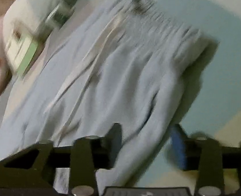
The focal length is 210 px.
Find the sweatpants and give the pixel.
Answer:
(125, 65)

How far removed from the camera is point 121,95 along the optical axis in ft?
0.71

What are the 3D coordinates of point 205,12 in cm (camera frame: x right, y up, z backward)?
(9.6, 9.8, -21.9)

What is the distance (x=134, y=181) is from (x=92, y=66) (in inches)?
7.43

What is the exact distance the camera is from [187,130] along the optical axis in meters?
0.17

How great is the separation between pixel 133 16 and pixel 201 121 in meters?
0.18

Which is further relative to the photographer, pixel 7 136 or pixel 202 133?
pixel 7 136

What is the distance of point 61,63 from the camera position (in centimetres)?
48.1

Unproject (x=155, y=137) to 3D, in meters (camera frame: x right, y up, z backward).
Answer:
(0.028, -0.033, -0.174)

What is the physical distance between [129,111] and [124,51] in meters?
0.09

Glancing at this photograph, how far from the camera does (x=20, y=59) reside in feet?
2.83

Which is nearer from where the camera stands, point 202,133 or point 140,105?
point 202,133

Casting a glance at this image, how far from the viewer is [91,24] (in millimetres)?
482

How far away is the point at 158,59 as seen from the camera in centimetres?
20.0

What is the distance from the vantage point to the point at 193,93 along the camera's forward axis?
18.3cm

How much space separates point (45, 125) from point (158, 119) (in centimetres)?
23.5

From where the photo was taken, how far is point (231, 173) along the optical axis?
122mm

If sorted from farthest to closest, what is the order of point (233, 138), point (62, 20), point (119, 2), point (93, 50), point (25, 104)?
point (62, 20), point (25, 104), point (119, 2), point (93, 50), point (233, 138)
